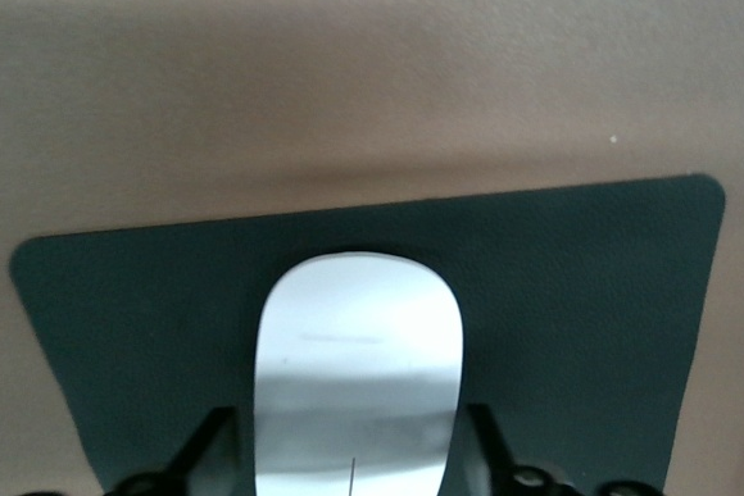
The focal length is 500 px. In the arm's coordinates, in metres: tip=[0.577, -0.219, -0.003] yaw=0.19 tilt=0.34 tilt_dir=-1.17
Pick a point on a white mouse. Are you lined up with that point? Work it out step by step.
White mouse: pixel (358, 385)
Where the gripper would land: (352, 424)
Gap right in the picture ≈ 0.002 m
Gap up in the picture ≈ 0.025 m
Picture right, in the arm's axes = (cos(yaw), sin(yaw)) = (cos(0.19), sin(0.19)) = (0.982, 0.189)
Picture up, in the arm's axes = (-sin(yaw), cos(yaw)) = (-0.189, 0.982)
Move = gap right × picture right + gap up × picture up = 0.002 × (0.982, 0.189) + 0.025 × (-0.189, 0.982) = (-0.003, 0.025) m
Goal = tip + move = (0.577, -0.219) + (-0.003, 0.025) = (0.574, -0.194) m
Length of the move = √((-0.003)² + 0.025²) = 0.025 m
Lined up (within 0.02 m)? 0.025 ≥ 0.02, so no
